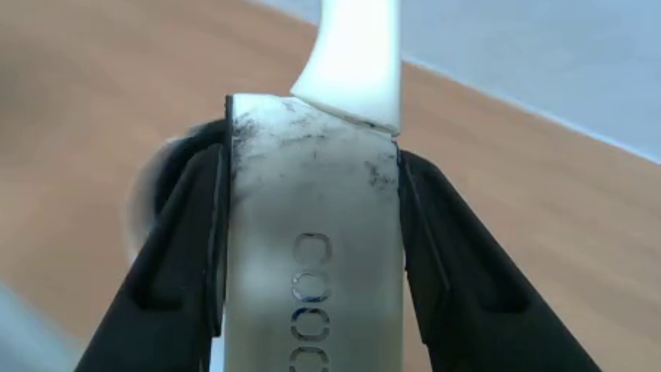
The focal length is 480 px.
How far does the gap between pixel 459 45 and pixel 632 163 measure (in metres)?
0.27

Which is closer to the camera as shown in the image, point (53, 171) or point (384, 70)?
point (384, 70)

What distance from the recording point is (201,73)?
0.64 meters

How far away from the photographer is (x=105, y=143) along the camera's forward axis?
0.52 metres

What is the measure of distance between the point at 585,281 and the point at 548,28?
1.027 ft

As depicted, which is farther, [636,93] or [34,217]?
[636,93]

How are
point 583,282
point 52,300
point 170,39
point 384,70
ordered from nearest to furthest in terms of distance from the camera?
point 384,70, point 52,300, point 583,282, point 170,39

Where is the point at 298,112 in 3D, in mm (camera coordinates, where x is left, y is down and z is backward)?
(9, -19, -126)

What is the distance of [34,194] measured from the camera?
0.46 metres

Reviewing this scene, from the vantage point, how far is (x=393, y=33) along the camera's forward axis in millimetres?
134

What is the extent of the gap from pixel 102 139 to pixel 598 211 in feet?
1.89

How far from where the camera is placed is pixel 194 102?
0.60 m

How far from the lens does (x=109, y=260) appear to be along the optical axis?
42.1 cm

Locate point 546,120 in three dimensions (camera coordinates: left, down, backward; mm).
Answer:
(-290, -90, -687)

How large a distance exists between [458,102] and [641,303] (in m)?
0.32

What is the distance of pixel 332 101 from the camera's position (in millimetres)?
126

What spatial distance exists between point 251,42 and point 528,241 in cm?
46.8

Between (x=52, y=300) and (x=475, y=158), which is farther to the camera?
(x=475, y=158)

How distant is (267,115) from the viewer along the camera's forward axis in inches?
4.92

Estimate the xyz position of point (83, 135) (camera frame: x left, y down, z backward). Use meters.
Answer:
(0.286, -0.059, -0.525)

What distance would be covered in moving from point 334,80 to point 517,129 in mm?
589

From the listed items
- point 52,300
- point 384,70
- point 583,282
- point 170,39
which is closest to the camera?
point 384,70

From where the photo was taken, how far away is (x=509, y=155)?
0.62m
